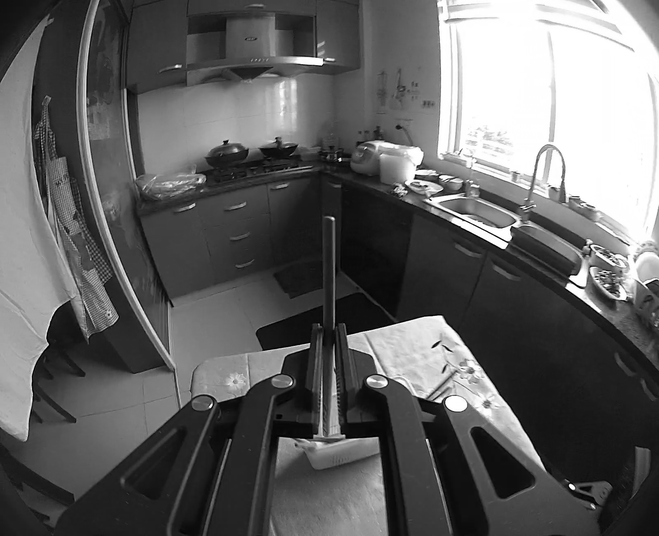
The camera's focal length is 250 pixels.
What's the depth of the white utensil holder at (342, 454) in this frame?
26 centimeters

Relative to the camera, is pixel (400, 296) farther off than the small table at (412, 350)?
yes

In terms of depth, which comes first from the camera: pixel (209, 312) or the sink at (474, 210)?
the sink at (474, 210)

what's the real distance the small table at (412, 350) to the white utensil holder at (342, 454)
31 centimeters

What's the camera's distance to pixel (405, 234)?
119 centimeters

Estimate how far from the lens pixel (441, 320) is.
59 centimeters

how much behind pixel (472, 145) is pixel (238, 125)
43 centimeters

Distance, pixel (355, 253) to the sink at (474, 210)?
81 centimeters

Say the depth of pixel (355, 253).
167 centimeters

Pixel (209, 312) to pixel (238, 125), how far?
148 centimeters

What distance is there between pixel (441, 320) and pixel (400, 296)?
80 centimeters

